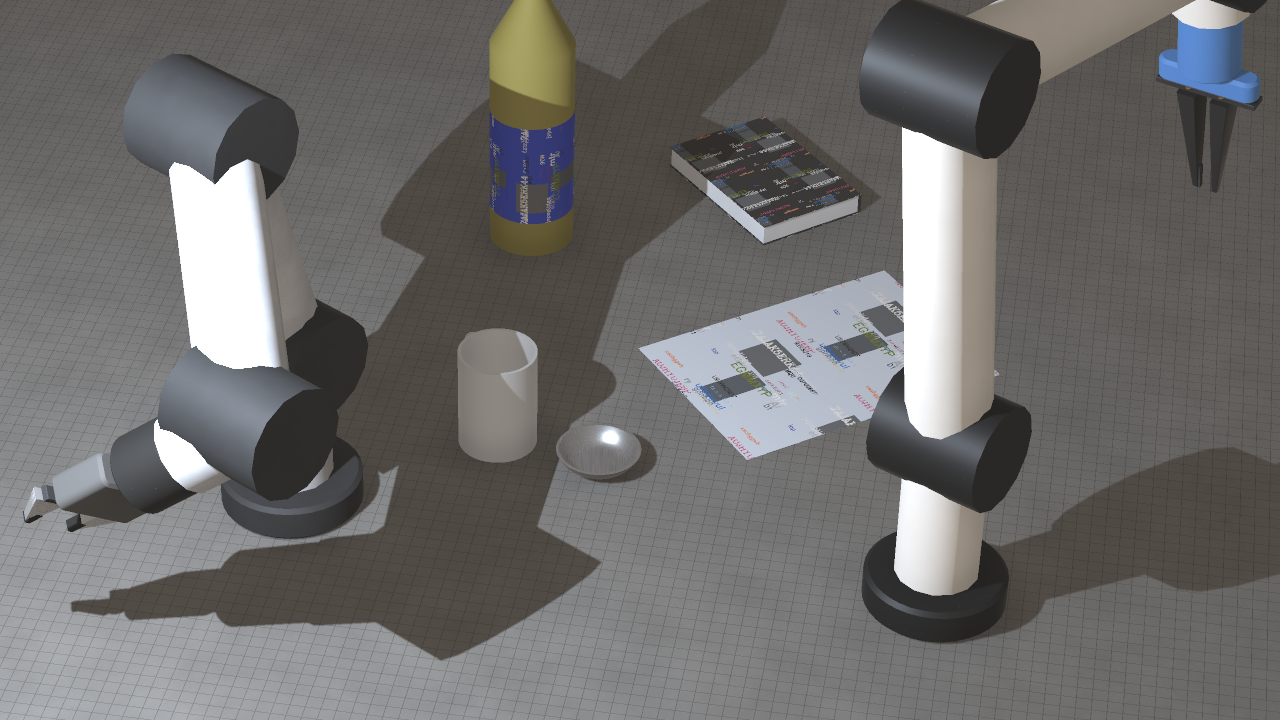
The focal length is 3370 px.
**Question:** What width must the gripper clear to close on the bowl, in centimeters? Answer in JSON.
**Answer:** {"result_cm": 8}

**Question:** What width must the gripper clear to close on the mug, in centimeters? Answer in JSON.
**Answer:** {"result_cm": 7}

**Question:** Along whichever side is longest, how long is the mug, in centimeters? Answer in JSON.
**Answer:** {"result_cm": 13}

